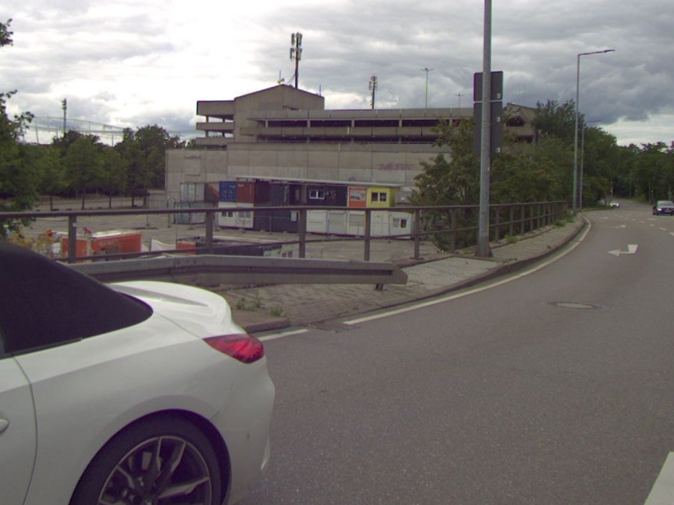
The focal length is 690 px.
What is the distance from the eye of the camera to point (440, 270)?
12857mm

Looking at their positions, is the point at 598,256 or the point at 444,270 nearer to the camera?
the point at 444,270

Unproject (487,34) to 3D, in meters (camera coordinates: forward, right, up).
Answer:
(14.80, 3.10, 4.42)

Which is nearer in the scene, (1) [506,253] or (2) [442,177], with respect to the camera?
(1) [506,253]

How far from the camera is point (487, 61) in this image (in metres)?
14.8

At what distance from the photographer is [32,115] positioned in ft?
62.6

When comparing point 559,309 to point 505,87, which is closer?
point 559,309

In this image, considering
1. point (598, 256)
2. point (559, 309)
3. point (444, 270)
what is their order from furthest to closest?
point (598, 256)
point (444, 270)
point (559, 309)

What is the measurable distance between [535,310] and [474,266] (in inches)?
163

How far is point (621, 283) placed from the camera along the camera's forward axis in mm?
12894

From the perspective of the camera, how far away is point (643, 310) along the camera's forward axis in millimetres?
9833

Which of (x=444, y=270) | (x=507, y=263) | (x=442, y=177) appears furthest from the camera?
(x=442, y=177)

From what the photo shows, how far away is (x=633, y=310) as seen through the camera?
32.0ft

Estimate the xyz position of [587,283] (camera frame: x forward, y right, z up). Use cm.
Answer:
(1261, 412, -46)

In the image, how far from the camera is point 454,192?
115 ft

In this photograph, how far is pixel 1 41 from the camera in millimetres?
16506

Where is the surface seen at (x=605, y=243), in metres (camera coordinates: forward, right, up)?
(22.53, 7.90, 0.33)

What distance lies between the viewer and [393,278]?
10322mm

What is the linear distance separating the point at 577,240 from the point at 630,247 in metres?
2.31

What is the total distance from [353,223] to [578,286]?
6890 centimetres

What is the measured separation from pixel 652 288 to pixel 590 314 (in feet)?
11.6

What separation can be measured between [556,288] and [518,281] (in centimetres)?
83

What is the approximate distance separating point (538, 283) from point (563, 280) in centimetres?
75
